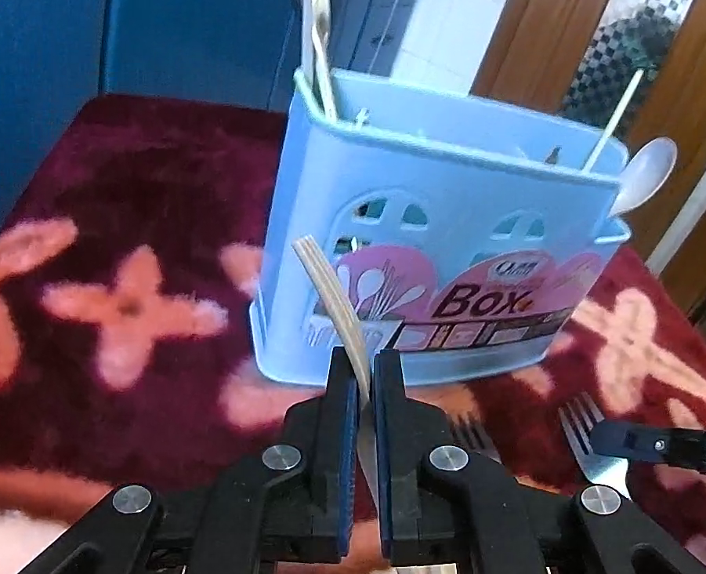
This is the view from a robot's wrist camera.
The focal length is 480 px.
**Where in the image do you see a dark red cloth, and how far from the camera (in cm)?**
(161, 186), 32.8 centimetres

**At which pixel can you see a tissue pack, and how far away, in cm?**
No tissue pack visible.

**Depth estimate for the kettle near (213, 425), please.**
Not in the image.

